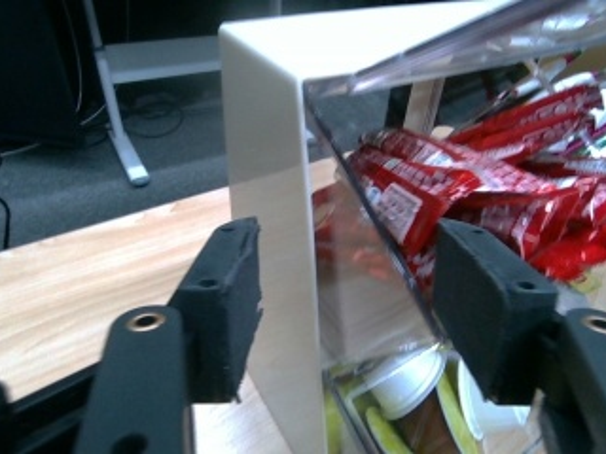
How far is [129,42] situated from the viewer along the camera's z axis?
1722 mm

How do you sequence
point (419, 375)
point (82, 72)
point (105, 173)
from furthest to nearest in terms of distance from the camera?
point (82, 72), point (105, 173), point (419, 375)

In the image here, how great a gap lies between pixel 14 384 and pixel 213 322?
1.023 feet

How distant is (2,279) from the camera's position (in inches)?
14.50

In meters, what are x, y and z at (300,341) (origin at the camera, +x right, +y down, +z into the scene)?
(-0.001, 0.054, 0.194)

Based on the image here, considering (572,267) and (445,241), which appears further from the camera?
(572,267)

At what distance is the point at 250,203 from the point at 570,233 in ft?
0.427

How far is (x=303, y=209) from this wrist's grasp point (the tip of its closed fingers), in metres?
0.040

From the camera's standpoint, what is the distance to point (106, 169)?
1.587 m

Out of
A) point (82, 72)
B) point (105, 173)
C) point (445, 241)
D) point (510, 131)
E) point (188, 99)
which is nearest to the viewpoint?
point (445, 241)

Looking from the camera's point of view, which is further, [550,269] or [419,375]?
[419,375]

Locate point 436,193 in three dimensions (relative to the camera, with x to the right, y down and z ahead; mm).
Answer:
(45, -11, 136)

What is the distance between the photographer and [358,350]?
18.9 cm

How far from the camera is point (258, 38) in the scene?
0.152 m

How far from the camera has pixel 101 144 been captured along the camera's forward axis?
171.3 cm

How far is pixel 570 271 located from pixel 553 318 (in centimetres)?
7.0

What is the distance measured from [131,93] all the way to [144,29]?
0.354m

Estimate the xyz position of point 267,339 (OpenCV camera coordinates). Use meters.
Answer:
(-0.021, 0.066, 0.242)

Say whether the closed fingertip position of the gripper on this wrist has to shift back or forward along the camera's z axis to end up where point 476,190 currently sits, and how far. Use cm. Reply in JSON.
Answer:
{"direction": "forward", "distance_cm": 2.0}

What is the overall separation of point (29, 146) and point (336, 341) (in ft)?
6.198

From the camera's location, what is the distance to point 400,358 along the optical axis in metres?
0.232

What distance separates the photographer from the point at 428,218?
13.4 centimetres

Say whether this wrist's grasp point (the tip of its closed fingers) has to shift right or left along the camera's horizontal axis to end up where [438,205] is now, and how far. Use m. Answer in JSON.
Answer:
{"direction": "right", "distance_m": 0.033}

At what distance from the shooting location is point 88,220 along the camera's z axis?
136.5 centimetres

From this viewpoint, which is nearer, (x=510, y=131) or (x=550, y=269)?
(x=550, y=269)

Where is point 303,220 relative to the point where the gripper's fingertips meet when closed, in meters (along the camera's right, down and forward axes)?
(-0.011, -0.009, 0.039)

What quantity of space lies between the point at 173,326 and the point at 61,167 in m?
1.777
